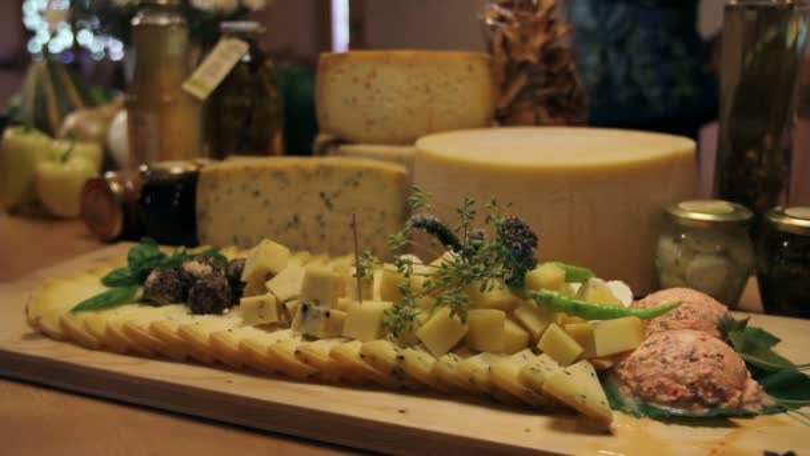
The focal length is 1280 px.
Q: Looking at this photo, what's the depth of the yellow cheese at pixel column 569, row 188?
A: 100.1 cm
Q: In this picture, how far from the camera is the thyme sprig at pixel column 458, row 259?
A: 87.8 cm
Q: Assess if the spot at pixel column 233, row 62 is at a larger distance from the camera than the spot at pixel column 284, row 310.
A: Yes
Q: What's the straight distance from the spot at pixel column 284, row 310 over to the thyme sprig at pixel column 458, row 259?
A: 14.0 cm
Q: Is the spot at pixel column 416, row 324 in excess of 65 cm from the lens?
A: Yes
